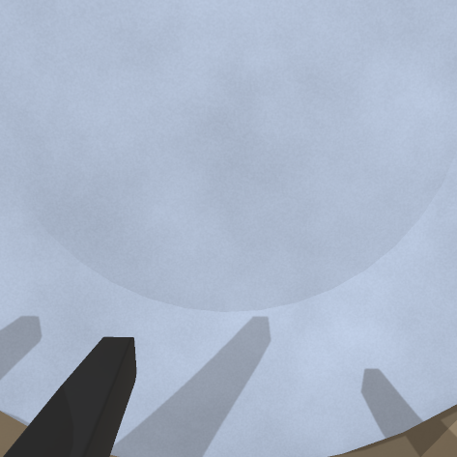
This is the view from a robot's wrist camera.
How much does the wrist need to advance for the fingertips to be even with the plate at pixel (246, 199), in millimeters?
approximately 112 millimeters

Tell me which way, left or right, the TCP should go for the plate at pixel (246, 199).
left

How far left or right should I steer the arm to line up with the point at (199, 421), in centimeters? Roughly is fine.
4 centimeters left

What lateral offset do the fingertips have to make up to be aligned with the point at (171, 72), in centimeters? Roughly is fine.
4 centimeters left

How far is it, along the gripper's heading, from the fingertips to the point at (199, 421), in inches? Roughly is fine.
approximately 4 inches

